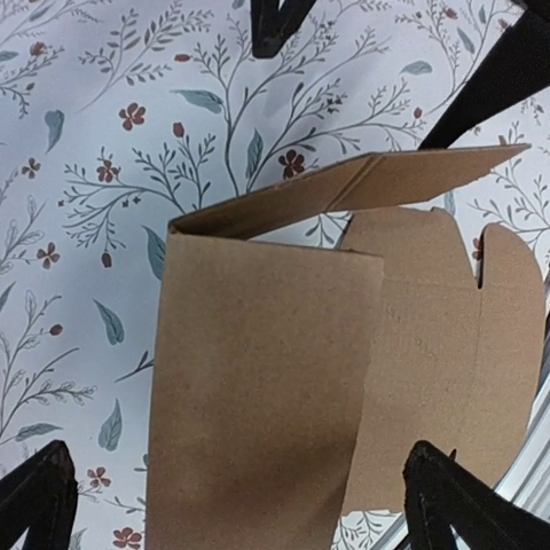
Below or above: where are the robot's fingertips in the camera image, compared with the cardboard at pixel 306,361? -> In the camera image, the robot's fingertips are below the cardboard at pixel 306,361.
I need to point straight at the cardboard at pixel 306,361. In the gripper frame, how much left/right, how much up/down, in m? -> The gripper should go 0.018 m right and 0.022 m up.
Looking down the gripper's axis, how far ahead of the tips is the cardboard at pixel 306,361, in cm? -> 1.9 cm ahead.
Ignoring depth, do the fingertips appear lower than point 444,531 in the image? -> No.
